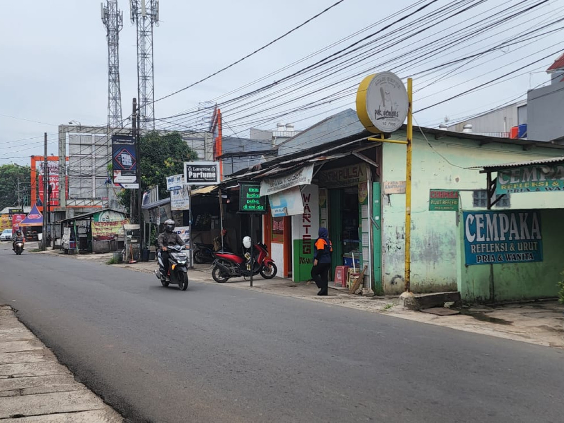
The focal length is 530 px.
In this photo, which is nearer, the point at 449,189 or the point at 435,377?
the point at 435,377

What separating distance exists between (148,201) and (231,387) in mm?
25348

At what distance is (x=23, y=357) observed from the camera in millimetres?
7038

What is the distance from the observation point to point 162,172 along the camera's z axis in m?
35.8

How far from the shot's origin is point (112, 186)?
54.2 metres

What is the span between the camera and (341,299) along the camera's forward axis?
12383mm

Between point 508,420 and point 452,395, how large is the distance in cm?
70

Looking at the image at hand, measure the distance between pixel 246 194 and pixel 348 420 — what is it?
469 inches

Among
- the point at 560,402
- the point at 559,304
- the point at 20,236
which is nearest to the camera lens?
the point at 560,402

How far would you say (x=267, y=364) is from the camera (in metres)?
6.23

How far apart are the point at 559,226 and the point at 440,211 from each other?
108 inches

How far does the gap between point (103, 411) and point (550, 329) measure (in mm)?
7324

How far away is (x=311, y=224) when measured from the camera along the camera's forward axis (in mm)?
16198

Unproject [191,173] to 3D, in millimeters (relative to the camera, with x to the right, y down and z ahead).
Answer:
(-3725, -1543, 21509)

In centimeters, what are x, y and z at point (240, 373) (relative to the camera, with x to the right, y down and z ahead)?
(-46, 181, 587)

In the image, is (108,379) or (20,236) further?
(20,236)

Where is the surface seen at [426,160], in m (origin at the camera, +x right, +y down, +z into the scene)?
(3.65, -1.30, 13.32)

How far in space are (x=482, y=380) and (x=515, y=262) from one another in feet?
23.1

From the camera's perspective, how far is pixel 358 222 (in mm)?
14554

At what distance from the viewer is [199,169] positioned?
71.0ft

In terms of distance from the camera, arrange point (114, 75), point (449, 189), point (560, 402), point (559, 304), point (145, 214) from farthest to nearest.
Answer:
point (114, 75) > point (145, 214) > point (449, 189) > point (559, 304) > point (560, 402)

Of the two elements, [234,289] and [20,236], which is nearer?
[234,289]

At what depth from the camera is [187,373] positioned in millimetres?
5899
